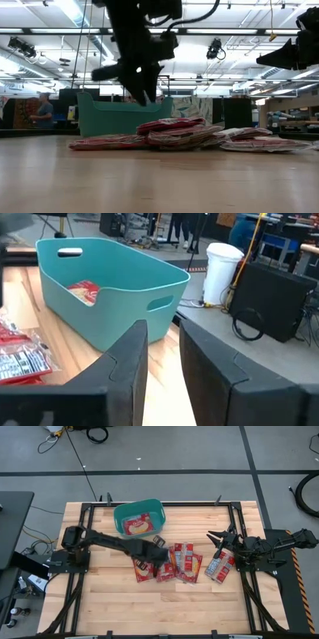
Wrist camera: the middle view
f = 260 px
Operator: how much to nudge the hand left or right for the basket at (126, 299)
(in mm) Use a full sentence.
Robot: For the fingers to line up with the basket at (126, 299), the hand should shift 31 mm to the left.
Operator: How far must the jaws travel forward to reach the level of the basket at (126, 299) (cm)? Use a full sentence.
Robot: The approach depth from the fingertips to the basket at (126, 299) is about 23.3 cm.
